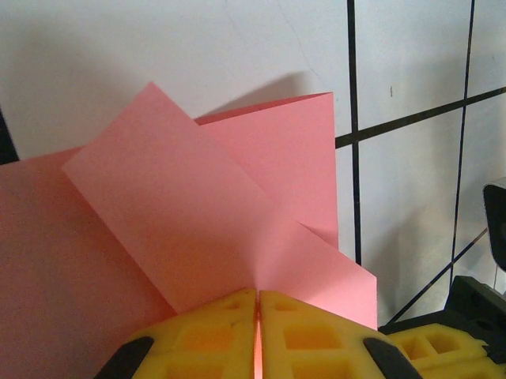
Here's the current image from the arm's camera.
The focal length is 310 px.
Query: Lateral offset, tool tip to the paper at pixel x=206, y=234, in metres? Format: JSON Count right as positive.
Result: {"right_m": -0.012}
